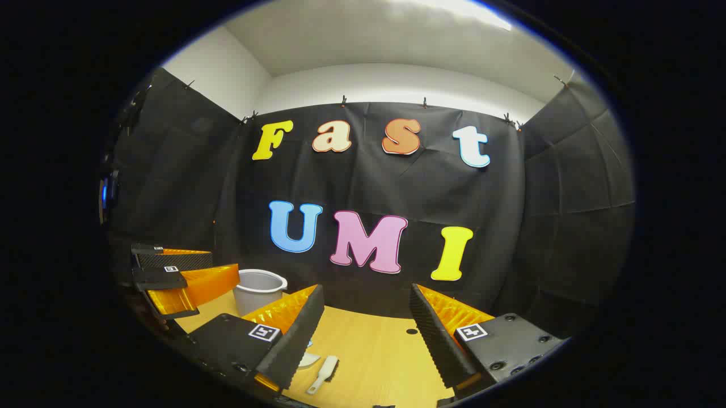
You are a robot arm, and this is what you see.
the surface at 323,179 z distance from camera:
140.9cm
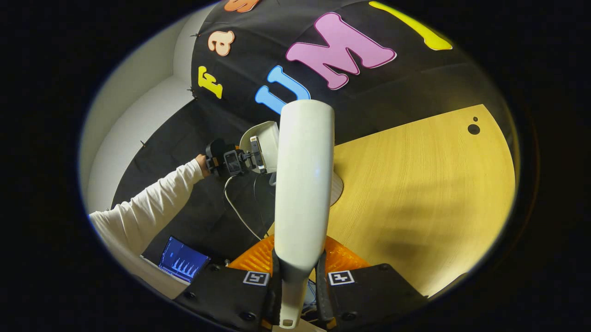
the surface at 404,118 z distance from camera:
63.7cm
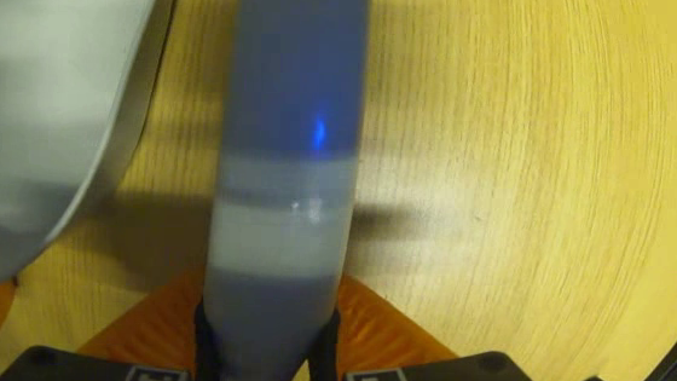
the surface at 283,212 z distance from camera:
9.2cm
